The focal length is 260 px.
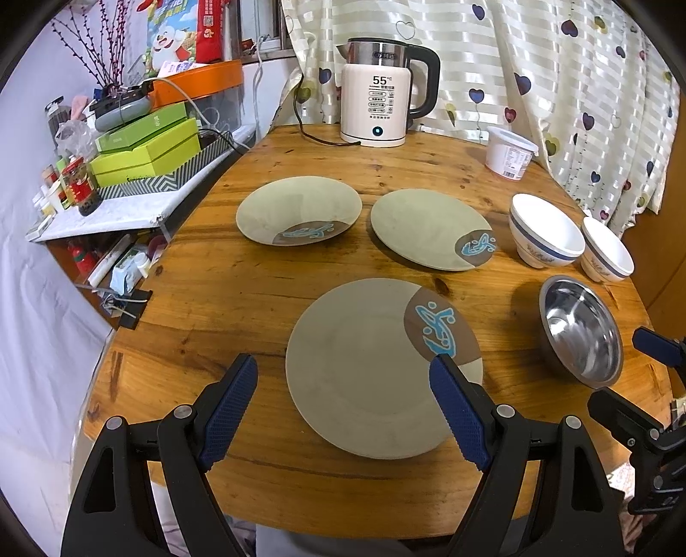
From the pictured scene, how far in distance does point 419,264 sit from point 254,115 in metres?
0.707

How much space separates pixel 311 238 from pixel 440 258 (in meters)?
0.131

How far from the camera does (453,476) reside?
137 millimetres

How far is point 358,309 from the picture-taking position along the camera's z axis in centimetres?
21.9

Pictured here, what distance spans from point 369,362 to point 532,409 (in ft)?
0.495

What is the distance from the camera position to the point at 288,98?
497mm

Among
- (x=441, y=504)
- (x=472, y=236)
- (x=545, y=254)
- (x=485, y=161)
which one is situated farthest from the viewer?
(x=485, y=161)

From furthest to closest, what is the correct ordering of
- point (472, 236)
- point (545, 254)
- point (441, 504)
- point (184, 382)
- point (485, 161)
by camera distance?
1. point (485, 161)
2. point (472, 236)
3. point (545, 254)
4. point (184, 382)
5. point (441, 504)

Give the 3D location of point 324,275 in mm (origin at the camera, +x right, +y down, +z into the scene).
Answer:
(-16, -11, 254)

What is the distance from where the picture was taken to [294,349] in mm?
190

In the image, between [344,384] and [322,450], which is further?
[344,384]

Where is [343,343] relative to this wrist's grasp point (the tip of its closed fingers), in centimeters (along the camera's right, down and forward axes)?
(0.2, 0.9, 7.2)

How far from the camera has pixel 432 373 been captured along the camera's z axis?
0.111 m

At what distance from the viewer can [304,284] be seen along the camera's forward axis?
247mm

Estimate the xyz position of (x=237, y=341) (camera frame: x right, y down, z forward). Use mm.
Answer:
(-87, 45, 207)

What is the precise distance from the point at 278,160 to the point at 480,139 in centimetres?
58.6

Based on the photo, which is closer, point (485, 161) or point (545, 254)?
point (545, 254)

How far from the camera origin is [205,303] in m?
0.231

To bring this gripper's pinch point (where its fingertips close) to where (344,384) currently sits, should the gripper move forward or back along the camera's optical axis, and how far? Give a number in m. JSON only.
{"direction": "forward", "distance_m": 0.049}

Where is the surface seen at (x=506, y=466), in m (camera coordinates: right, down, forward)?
(0.043, 0.047, 0.047)

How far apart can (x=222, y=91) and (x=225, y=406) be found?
73.0 centimetres

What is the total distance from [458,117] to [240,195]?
2.031ft

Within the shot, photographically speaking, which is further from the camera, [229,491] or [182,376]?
[182,376]

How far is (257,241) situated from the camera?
0.258m

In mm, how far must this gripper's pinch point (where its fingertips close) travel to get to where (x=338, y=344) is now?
71

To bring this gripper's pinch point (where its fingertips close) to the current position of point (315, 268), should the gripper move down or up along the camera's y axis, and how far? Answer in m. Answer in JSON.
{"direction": "up", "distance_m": 0.054}

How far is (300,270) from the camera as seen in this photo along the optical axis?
0.258 m
